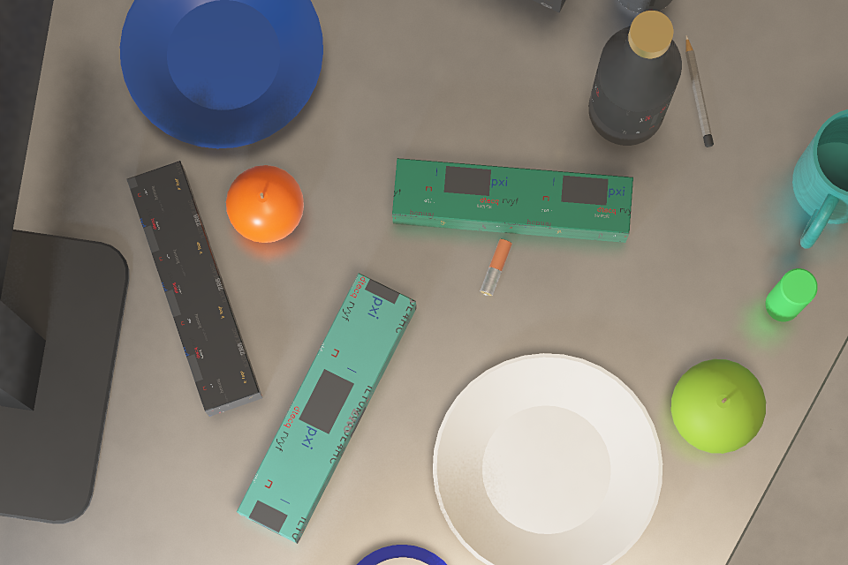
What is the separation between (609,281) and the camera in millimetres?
1915

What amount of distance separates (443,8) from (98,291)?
351 mm

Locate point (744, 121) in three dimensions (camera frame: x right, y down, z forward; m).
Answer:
(0.251, -0.126, 1.935)

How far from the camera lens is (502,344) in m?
1.908

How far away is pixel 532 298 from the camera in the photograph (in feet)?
6.277

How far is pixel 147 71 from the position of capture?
1931 millimetres

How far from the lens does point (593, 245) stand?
6.298 ft

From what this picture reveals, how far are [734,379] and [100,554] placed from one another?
1.637ft

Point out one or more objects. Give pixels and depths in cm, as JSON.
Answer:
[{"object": "box", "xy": [512, 200], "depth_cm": 188.5}, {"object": "battery", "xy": [495, 267], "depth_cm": 190.7}]

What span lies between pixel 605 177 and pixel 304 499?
1.100 ft

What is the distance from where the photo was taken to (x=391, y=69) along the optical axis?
1943 millimetres

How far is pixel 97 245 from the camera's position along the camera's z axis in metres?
1.912

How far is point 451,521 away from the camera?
73.32 inches

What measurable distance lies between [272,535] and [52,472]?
0.174 meters

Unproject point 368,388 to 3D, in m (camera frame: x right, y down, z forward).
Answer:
(-0.042, 0.080, 1.863)
